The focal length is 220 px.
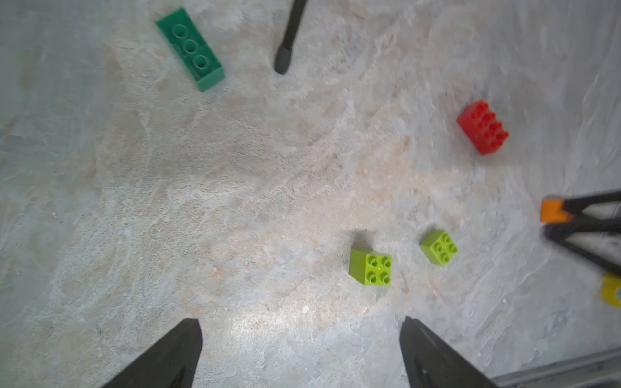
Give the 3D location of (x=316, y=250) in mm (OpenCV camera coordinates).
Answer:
(17, 51, 253)

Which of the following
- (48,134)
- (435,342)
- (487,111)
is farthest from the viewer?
(487,111)

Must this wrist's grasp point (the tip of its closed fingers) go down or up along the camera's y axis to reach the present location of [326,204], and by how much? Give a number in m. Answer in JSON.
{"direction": "up", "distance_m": 0.050}

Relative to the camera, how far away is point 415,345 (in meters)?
0.083

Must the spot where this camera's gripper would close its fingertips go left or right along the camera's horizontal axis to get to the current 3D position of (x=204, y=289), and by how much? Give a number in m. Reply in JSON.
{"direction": "left", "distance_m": 0.102}

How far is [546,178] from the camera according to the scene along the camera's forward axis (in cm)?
33.4

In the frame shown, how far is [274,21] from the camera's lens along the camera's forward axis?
9.46 inches

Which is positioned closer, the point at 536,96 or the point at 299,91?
the point at 299,91

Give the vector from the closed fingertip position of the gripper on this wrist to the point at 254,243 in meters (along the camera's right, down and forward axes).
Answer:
(-0.053, -0.010, 0.142)

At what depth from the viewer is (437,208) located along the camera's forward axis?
29.0 cm

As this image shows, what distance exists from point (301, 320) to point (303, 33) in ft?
1.012

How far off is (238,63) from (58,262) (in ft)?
0.817

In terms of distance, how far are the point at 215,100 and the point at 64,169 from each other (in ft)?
0.488

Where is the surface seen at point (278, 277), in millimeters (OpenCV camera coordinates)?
(-26, 77, 244)

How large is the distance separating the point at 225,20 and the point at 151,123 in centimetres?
12.8

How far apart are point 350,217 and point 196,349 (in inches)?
7.88

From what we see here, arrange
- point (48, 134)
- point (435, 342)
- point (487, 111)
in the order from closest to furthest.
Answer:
point (435, 342)
point (48, 134)
point (487, 111)

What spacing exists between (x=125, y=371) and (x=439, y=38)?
0.411 m

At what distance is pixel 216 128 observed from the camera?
0.749ft

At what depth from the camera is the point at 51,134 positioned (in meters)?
0.197

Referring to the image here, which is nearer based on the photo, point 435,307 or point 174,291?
point 174,291

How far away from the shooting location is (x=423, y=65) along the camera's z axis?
11.14 inches

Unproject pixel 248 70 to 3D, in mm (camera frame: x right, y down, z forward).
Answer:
(-58, -136, 235)

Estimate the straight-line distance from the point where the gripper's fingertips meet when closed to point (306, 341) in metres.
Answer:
0.186

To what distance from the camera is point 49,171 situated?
0.646ft

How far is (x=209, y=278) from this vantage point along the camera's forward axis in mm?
228
